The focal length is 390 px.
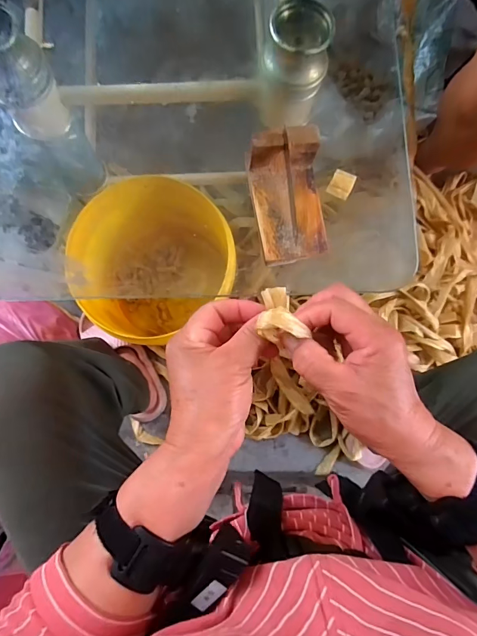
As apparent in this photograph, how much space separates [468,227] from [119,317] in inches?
28.34

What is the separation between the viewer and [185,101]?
0.411 metres

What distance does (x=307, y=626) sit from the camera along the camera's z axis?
9.43 inches

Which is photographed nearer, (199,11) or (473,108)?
(199,11)

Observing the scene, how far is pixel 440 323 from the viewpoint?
0.719 metres

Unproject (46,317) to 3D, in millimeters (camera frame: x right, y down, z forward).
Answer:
(-365, -2, 749)

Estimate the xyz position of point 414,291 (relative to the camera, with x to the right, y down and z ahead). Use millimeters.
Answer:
(321, -48, 717)

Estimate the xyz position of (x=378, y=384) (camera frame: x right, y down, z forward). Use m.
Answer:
(0.086, 0.041, 0.243)

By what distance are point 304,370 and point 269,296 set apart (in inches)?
2.43

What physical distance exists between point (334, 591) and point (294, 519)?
0.341ft

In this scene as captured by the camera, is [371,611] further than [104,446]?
No

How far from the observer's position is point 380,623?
0.228 meters

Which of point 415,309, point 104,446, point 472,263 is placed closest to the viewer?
point 104,446

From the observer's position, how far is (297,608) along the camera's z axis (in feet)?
0.826

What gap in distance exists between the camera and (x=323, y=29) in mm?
444

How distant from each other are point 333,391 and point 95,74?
0.398m

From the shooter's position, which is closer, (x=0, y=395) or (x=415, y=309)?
(x=0, y=395)

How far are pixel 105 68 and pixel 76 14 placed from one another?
7.1 cm

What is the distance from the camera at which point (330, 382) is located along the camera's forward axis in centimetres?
25.2

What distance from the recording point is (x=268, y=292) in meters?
0.290

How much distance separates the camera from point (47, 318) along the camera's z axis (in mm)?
747

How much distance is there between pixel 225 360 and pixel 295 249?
0.501 feet

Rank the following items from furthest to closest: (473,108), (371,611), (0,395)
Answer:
(473,108)
(0,395)
(371,611)
